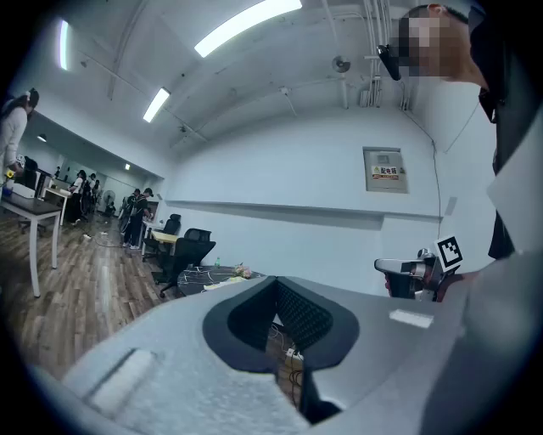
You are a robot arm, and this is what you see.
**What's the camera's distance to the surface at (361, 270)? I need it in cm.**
Estimated at 105.5 cm.

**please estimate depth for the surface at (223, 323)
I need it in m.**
Approximately 0.044 m.

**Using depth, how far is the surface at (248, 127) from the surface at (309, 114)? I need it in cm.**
My estimate is 119.9 cm.

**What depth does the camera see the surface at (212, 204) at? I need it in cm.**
Maybe 224.6 cm.

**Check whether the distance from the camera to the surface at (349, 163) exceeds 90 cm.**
yes

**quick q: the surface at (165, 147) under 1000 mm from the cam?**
no

